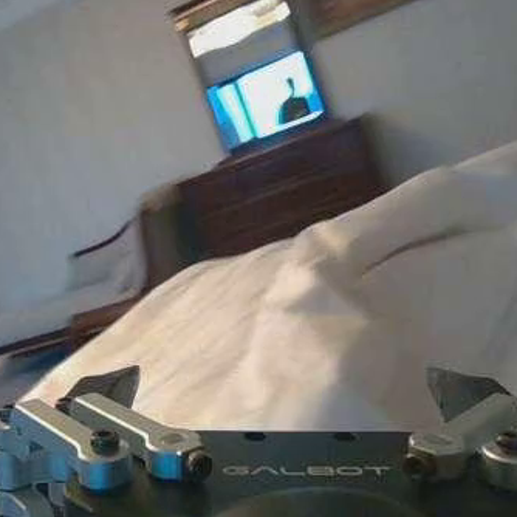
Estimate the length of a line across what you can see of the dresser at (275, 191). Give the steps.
Physical size: about 111.2 cm
Edge pixels: (194, 222), (373, 155)
Size in the image = sqrt((373 - 194)^2 + (222 - 155)^2) = 191 px
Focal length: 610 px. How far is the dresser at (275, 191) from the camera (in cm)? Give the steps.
Depth = focal length * physical size / size in the image = 610 * 111.2 / 191 = 355.1 cm
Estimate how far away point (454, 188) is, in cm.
69.4
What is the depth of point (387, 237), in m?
0.583
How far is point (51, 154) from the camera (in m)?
4.276
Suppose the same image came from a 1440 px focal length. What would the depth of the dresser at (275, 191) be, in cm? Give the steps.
Depth = focal length * physical size / size in the image = 1440 * 111.2 / 191 = 838.4 cm
